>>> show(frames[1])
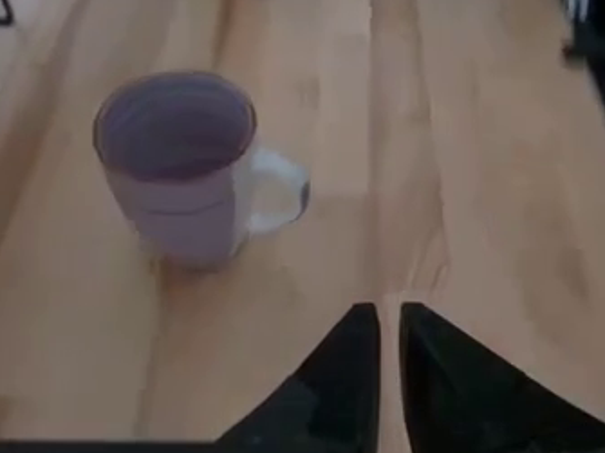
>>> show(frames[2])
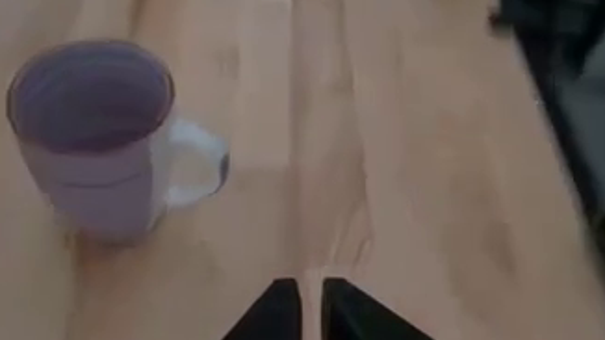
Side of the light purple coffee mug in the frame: left.
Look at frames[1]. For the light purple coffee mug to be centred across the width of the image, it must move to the right.
